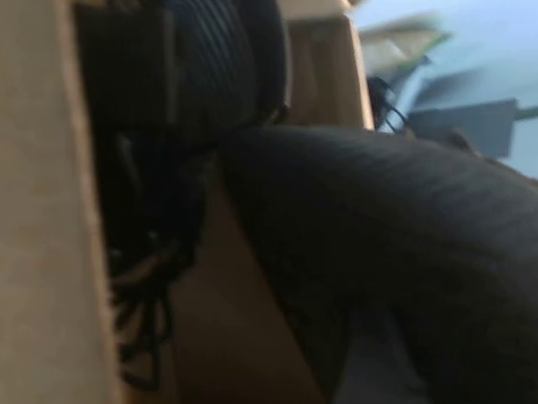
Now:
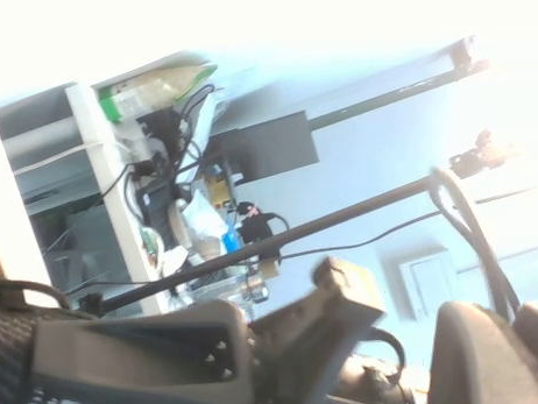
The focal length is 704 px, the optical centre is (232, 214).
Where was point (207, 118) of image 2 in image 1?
[410, 91]
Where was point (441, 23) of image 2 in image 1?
out of view
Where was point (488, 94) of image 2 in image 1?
out of view
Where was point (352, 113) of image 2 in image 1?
out of view
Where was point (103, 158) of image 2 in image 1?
hidden
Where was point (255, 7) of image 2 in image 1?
out of view
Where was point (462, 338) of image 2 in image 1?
on the gripper
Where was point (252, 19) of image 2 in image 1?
out of view
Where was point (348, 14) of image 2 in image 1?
out of view
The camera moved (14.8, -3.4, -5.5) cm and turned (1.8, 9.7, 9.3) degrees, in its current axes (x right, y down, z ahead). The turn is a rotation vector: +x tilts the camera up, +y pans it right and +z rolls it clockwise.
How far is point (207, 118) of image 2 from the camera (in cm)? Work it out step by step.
Same point in image 1: (410, 91)
Lens distortion: small
With the camera's turn undone = (410, 91) rotated by (-1.8, -9.7, -9.3) degrees = (268, 100)
Shift in x = 268 - 207 = 61 px
Pixels from centre = 268 - 232 = 36 px
Depth = (focal length * move right - pixels from centre * move ahead) / shift = (704 * 14.8 - 36 * (-5.5)) / 61 = (10419.2 - (-198)) / 61 = 10617.2 / 61 = 174.1 cm
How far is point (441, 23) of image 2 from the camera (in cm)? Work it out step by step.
Same point in image 1: out of view, so can't triangulate
Estimated depth ≈ 185.8 cm
